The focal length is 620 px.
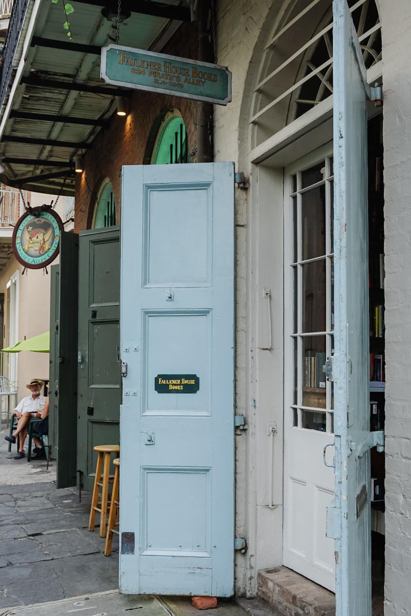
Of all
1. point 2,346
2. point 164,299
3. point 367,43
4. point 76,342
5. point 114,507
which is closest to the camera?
point 367,43

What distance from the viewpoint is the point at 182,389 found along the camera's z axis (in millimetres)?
4444

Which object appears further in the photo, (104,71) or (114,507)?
(114,507)

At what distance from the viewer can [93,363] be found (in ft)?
21.9

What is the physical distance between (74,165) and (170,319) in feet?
20.5

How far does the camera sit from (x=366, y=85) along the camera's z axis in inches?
120

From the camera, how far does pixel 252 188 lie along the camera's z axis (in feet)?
15.1

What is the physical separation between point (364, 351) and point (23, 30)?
15.7ft

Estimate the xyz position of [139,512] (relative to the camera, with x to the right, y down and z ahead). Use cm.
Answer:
(-47, 145, 437)

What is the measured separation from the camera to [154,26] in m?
6.04

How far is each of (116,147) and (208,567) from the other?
5511 millimetres

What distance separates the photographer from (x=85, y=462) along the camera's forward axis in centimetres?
676

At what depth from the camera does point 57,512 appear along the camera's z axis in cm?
682

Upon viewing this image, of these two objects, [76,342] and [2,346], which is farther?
[2,346]

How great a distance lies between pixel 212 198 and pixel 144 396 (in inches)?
59.7

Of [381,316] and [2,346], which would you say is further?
[2,346]

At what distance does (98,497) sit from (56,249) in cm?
391

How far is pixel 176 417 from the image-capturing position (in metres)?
4.41

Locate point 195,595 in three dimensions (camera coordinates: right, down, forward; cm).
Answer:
(-7, 200, 427)

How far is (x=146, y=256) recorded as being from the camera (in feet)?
14.8

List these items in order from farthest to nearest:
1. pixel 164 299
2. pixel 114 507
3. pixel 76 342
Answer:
pixel 76 342 > pixel 114 507 > pixel 164 299

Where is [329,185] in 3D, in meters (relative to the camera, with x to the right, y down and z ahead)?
(0.83, -0.82, 4.19)

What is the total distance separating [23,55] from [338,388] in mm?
5263
